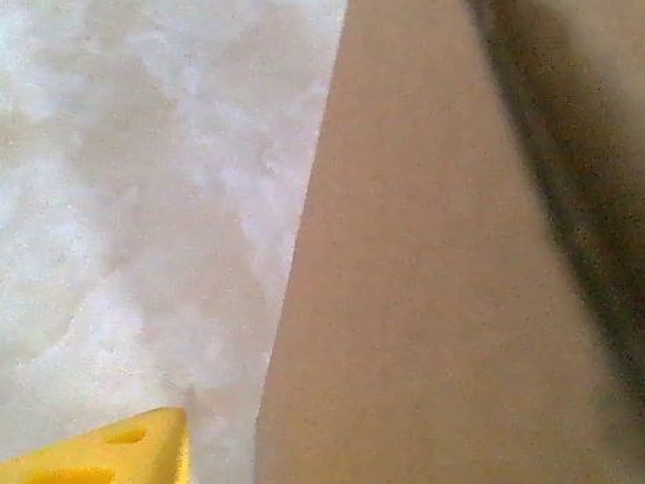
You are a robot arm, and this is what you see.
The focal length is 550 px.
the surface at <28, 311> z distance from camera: 0.165 m
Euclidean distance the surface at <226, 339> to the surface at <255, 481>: 0.044 m
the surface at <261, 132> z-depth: 0.219 m
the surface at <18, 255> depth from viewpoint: 0.174 m
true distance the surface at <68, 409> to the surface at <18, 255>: 0.056 m
